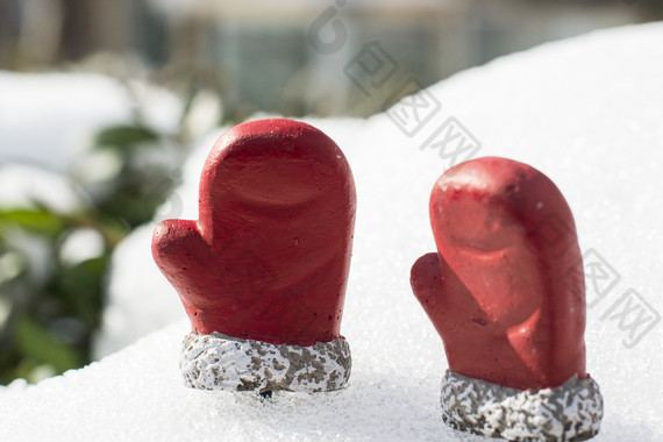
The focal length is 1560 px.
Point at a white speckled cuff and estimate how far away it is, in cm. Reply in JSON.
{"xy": [263, 364], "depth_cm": 33.0}
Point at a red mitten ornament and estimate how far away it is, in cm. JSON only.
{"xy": [507, 304], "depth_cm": 31.4}
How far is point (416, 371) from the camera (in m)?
0.34
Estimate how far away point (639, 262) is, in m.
0.35
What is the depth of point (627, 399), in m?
0.32
